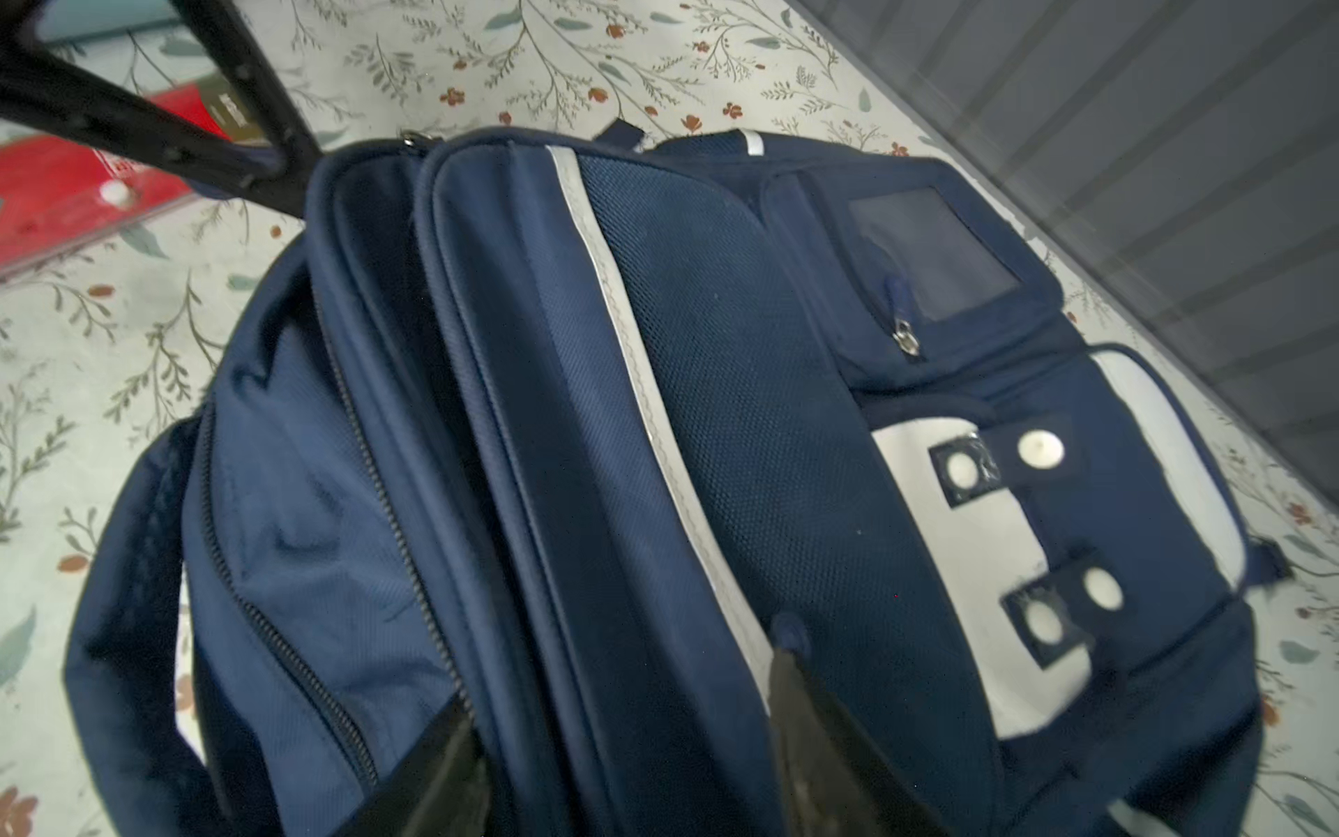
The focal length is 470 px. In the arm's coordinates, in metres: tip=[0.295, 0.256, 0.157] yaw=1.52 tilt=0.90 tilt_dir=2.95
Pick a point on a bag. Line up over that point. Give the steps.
Bag: at (662, 460)
Spot straight below the gripper: (639, 675)
Offset right in the image: about 0.007 m
Offset up in the image: about 0.045 m
Image right, in the arm's axes = (cos(yaw), sin(yaw)) = (cos(1.52), sin(1.52)) = (0.051, 0.999)
Image up, in the arm's axes = (-sin(yaw), cos(yaw)) = (-0.999, 0.051)
Move = offset right * image right + offset up * image up = 0.007 * (0.051, 0.999) + 0.045 * (-0.999, 0.051) = (-0.045, 0.009) m
Goal = tip + move = (0.295, 0.256) + (-0.045, 0.009) = (0.250, 0.265) m
Length of the move = sqrt((-0.045)^2 + 0.009^2) = 0.046 m
Lined up before the move (within 0.02 m)? 0.046 >= 0.02, so no
